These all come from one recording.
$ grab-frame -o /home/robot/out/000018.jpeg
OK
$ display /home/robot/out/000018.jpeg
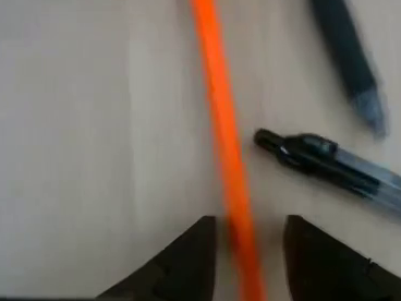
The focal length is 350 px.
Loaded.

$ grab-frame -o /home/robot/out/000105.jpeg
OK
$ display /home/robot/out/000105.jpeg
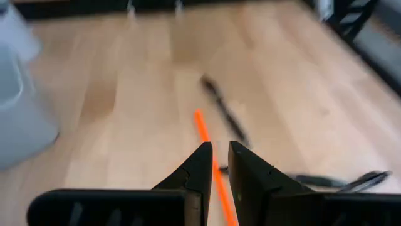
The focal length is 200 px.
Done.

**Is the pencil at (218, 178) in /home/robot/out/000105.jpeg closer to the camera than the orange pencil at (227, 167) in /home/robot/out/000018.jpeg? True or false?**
false

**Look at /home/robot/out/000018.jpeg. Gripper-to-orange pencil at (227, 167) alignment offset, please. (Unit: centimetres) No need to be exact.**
left: 1 / up: 2

